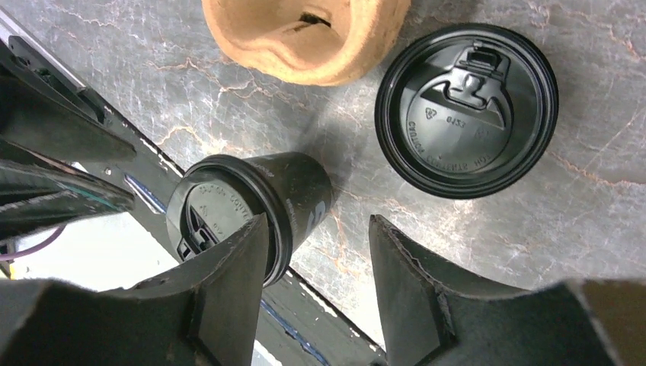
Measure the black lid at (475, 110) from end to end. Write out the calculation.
Real span: about 9.2 cm
Opposite edges: (375, 110), (557, 110)
Span in the image = 557 - 375 = 182 px
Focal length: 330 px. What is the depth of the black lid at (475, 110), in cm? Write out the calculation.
Distance from the camera = focal length * real span / span in the image = 330 * 9.2 / 182 = 16.7 cm
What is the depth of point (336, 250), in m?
0.288
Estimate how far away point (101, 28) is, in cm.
35.8
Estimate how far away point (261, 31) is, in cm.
18.8
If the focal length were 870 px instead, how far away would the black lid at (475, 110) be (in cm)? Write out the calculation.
Distance from the camera = focal length * real span / span in the image = 870 * 9.2 / 182 = 44.0 cm
